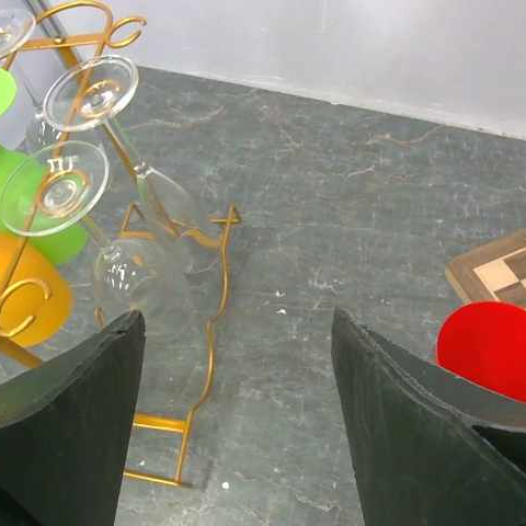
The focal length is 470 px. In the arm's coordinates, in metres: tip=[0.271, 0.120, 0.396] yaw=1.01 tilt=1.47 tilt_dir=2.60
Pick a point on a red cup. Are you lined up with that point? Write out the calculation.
Red cup: at (500, 350)
Where the gripper would land, going straight down: (328, 491)
Gap right in the picture ≈ 0.151 m
Gap up in the picture ≈ 0.079 m
Picture right, in the arm's axes = (cos(yaw), sin(yaw)) = (cos(1.01), sin(1.01)) = (0.532, 0.847)
Picture up, in the arm's axes = (-sin(yaw), cos(yaw)) = (-0.847, 0.532)
Move = gap right * picture right + gap up * picture up = 0.151 * (0.532, 0.847) + 0.079 * (-0.847, 0.532) = (0.013, 0.170) m
Target = tip + move = (0.271, 0.120) + (0.013, 0.170) = (0.284, 0.290) m
Length of the move = sqrt(0.013^2 + 0.170^2) = 0.170 m
Lined up (within 0.02 m)? 0.170 >= 0.02, so no
